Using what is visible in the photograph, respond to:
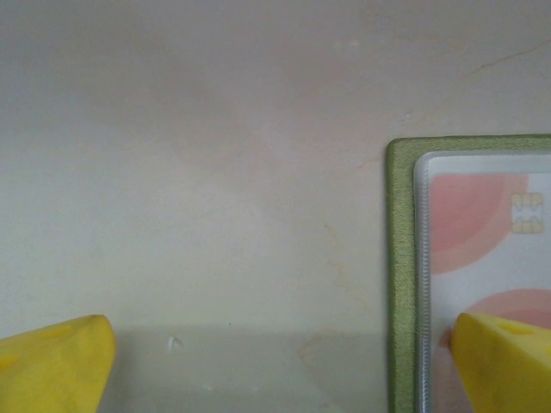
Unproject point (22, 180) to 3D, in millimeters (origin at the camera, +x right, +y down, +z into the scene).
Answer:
(-84, -9, 112)

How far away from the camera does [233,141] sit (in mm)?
107

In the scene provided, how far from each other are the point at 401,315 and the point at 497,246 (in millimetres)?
35

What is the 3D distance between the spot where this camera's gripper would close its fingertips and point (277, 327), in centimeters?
1.2

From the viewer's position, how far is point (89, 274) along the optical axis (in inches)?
4.31

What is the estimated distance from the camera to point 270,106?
106 millimetres

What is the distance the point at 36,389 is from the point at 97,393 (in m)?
0.024

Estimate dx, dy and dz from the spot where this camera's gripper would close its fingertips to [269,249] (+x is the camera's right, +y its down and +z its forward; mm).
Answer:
(-4, -21, 12)

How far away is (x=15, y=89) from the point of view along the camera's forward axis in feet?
0.369

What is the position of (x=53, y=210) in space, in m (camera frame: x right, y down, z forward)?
(-0.073, 0.001, 0.111)

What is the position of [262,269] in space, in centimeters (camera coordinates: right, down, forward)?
(-0.4, 2.0, 10.5)

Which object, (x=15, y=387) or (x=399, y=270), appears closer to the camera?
(x=15, y=387)

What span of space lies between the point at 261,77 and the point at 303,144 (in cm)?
2.5

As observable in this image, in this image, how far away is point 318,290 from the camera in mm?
104

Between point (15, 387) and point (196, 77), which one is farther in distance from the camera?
point (196, 77)

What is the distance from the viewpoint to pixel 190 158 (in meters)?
0.108

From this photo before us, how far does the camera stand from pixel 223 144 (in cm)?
10.7

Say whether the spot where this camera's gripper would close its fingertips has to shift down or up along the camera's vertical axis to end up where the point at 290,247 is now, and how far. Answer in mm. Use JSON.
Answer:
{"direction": "up", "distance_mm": 22}

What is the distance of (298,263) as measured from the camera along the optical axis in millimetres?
105

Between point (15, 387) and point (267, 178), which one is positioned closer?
point (15, 387)

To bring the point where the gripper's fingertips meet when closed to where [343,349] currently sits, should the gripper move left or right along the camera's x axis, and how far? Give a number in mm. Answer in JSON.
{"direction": "right", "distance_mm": 19}

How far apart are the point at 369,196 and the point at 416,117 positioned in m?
0.028

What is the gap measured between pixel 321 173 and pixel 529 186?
0.061 metres

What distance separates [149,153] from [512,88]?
0.372 ft

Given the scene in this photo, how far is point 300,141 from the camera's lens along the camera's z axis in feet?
0.344
